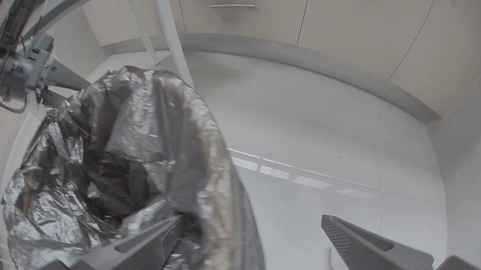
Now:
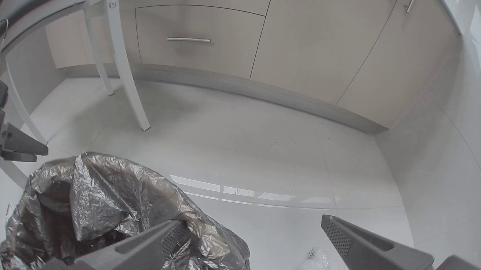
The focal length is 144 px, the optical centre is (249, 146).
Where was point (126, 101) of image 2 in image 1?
[171, 69]
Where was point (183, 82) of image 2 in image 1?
[228, 51]
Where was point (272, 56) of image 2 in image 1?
[320, 21]
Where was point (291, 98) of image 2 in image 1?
[340, 69]
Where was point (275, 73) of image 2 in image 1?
[324, 40]
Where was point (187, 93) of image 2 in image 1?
[232, 61]
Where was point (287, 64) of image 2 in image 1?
[337, 30]
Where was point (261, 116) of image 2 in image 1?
[308, 85]
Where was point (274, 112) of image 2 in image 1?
[322, 83]
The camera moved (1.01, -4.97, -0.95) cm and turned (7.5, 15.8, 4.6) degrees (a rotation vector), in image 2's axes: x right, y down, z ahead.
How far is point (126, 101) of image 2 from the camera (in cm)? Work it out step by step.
In image 1: (171, 69)
Lens distortion: too large to triangulate
Depth: about 45.5 cm
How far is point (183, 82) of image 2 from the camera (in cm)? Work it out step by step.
In image 1: (228, 51)
Lens distortion: too large to triangulate
Depth: about 58.4 cm
